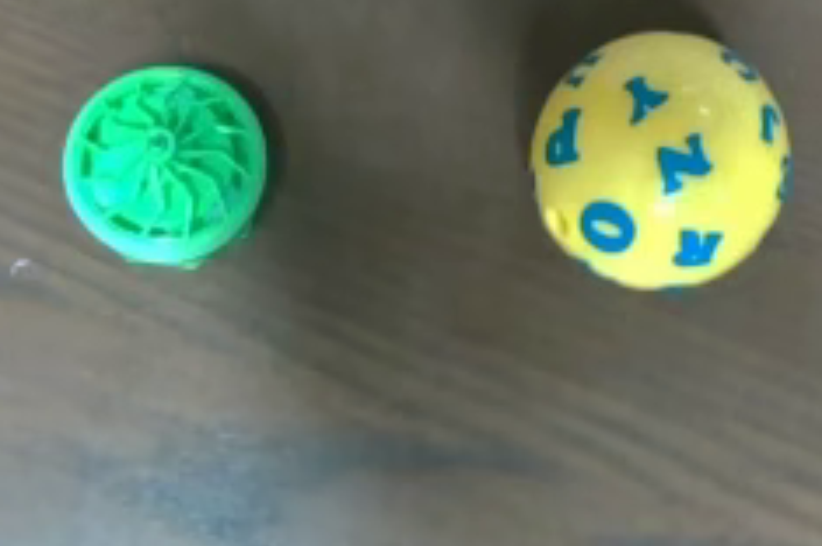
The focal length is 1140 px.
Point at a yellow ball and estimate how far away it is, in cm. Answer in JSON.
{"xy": [662, 131], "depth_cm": 26.3}
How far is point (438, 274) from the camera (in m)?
0.317
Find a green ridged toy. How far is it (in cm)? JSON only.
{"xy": [166, 159], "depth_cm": 28.9}
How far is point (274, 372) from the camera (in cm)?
30.8
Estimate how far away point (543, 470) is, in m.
0.308
